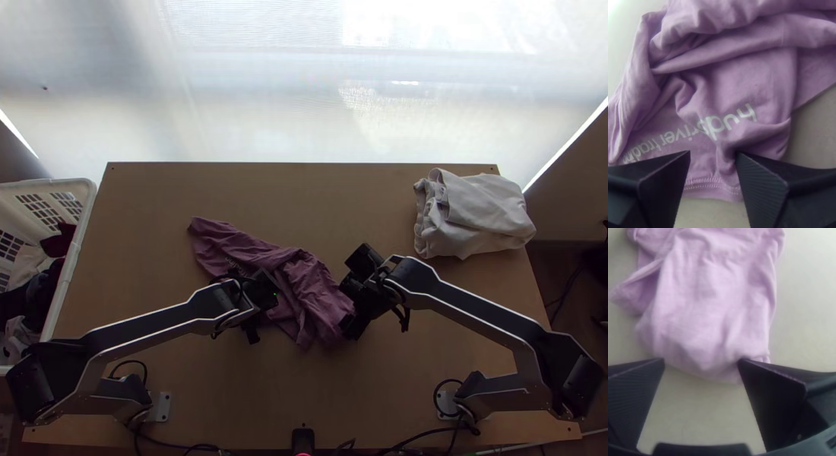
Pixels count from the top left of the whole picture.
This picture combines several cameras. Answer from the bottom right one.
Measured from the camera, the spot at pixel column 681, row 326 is 111 mm away.
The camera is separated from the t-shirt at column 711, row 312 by 115 mm.
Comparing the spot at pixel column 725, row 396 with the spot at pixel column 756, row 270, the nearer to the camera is the spot at pixel column 756, row 270.
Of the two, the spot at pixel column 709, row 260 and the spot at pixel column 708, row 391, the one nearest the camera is the spot at pixel column 709, row 260.
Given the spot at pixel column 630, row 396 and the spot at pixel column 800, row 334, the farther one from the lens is the spot at pixel column 800, row 334.
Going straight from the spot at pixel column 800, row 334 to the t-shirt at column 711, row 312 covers 103 mm.
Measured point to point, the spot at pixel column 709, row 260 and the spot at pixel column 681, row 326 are 67 mm apart.
